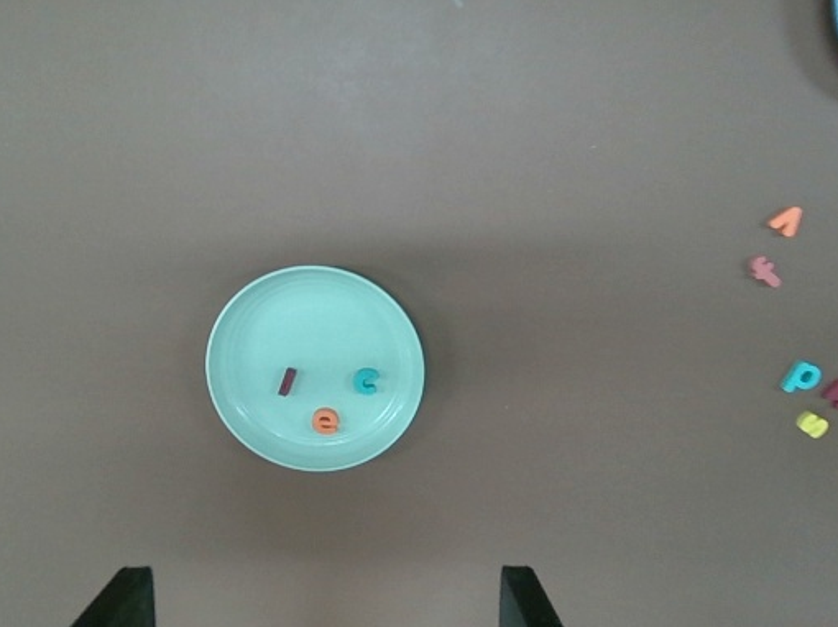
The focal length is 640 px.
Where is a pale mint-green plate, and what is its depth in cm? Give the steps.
Position in the image: (324, 322)
Edges: (206, 368), (423, 368)
Span in the image = 423 - 206 = 217 px
Physical span: about 19.6 cm
Depth = focal length * physical span / span in the image = 640 * 19.6 / 217 = 57.8 cm
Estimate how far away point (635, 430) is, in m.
0.612
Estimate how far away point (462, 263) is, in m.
0.568
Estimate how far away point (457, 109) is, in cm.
52.9
